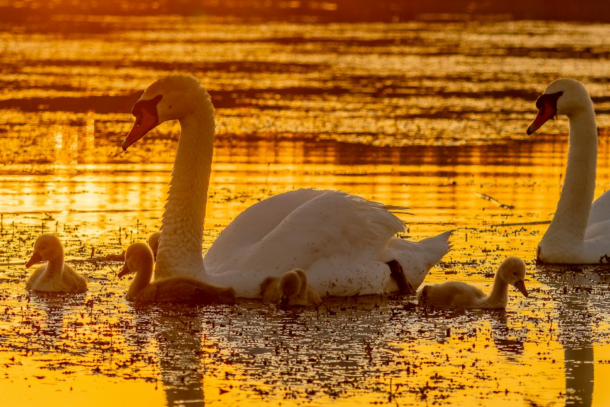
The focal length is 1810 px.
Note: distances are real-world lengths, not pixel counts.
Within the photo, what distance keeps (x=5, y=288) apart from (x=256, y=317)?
71.3 inches

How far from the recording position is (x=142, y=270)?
11374mm

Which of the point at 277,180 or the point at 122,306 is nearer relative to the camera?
the point at 122,306

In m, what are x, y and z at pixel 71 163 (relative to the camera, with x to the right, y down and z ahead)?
(-2.25, -0.38, 17.44)

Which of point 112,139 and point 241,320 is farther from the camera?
point 112,139

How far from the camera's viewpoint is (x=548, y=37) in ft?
119

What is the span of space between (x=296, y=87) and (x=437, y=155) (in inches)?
295

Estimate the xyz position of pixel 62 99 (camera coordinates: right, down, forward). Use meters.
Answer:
(-3.19, -1.37, 23.85)

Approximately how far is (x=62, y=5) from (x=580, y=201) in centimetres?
3281

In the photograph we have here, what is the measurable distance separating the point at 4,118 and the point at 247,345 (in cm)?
1190

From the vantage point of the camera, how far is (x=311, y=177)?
53.4ft

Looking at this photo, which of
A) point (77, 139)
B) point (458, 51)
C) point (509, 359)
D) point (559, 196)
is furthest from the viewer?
point (458, 51)

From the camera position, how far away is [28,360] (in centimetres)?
961

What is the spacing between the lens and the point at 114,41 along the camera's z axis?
33682 millimetres

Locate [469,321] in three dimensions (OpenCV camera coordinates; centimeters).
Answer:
(98, 70, 1074)

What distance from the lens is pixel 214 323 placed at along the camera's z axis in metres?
10.6

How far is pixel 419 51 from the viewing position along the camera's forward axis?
106 feet

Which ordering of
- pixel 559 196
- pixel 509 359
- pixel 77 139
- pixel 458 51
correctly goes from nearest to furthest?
pixel 509 359 → pixel 559 196 → pixel 77 139 → pixel 458 51

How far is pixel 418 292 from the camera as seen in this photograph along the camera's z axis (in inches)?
447

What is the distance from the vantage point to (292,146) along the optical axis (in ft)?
61.6

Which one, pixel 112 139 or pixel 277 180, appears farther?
pixel 112 139

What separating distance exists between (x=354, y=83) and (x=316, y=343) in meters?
16.4

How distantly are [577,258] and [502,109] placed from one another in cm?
1063
